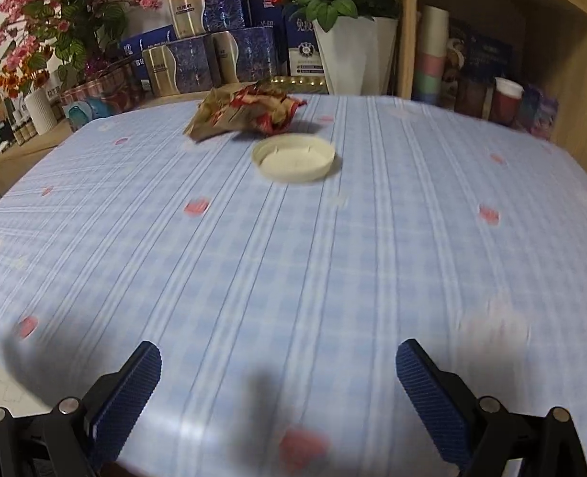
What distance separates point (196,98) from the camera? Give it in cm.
69.1
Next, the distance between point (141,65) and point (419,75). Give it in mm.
811
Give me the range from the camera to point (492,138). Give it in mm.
405
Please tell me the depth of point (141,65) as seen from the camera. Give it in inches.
29.2
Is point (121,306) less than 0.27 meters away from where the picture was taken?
yes
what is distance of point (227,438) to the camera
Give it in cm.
13.2
